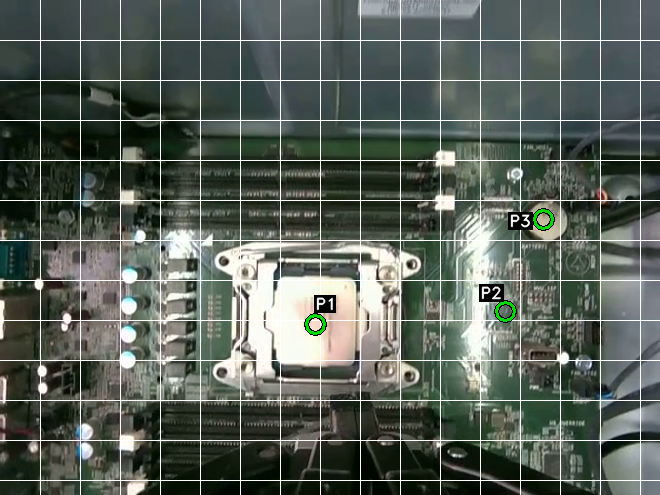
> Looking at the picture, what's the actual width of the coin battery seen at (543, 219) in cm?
2.2 cm
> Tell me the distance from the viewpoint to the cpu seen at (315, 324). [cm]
19.7 cm
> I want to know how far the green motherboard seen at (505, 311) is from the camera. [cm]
20.5 cm
